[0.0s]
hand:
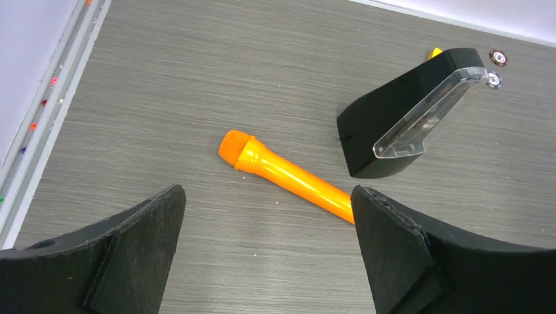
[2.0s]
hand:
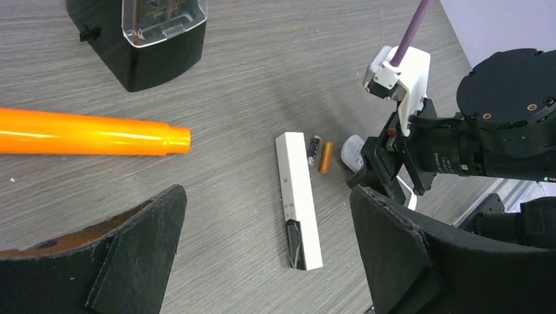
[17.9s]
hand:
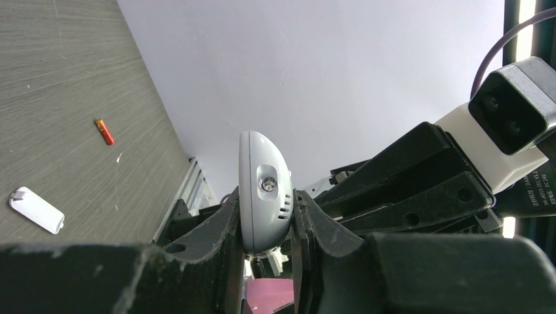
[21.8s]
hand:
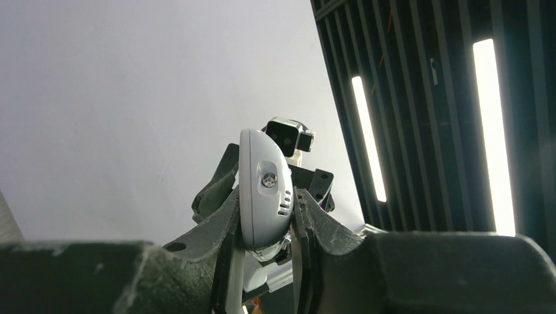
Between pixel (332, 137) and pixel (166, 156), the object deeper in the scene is pixel (332, 137).
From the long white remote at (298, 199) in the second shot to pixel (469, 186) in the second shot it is 40 cm.
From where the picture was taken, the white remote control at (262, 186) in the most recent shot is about 10 cm away.
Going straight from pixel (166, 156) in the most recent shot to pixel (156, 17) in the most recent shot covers 37 cm.
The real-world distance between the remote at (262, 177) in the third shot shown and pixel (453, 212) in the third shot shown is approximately 13 cm.
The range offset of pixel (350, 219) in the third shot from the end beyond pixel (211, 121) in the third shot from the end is 6 cm.
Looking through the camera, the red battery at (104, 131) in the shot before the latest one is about 44 cm away.
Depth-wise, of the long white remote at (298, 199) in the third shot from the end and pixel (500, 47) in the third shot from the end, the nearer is the long white remote at (298, 199) in the third shot from the end.
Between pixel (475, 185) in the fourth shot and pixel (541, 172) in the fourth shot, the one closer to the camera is pixel (541, 172) in the fourth shot.
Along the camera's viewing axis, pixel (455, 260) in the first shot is 7 cm out.
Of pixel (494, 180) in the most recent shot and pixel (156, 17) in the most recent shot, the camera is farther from pixel (494, 180) in the most recent shot.
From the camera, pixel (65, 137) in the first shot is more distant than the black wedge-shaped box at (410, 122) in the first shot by 5 cm.
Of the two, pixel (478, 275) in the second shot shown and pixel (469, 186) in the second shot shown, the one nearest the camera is pixel (478, 275) in the second shot shown.
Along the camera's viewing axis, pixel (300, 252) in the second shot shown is 30 cm out.
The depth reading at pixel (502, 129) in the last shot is 163 cm.
